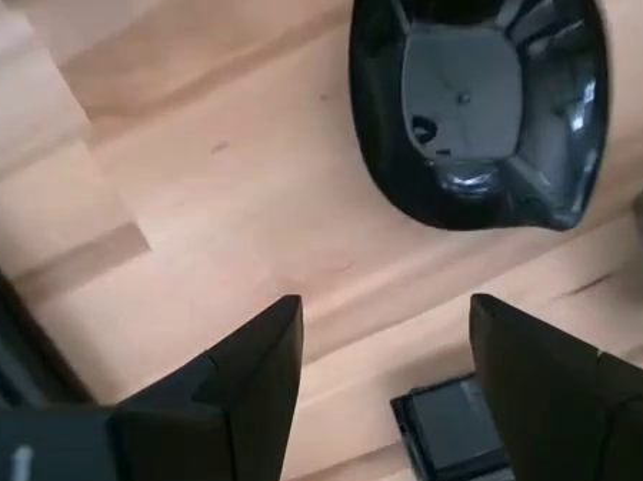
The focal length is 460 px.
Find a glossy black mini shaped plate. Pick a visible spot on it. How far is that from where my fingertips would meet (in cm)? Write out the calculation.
Where the fingertips would meet: at (391, 319), depth ≈ 11.0 cm
Glossy black mini shaped plate: at (463, 177), depth ≈ 15.4 cm
Ahead = object depth - fingertip depth = 15.4 - 11.0 = 4.4 cm
Right of the fingertips ≈ 2.8 cm
Down from the fingertips ≈ -3.9 cm
Straight-line distance = √(ahead² + right² + down²) = √(4.4² + 2.8² + (-3.9)²) = 6.5 cm
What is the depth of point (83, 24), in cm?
14.9
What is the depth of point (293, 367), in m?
0.09
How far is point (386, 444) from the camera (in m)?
0.20
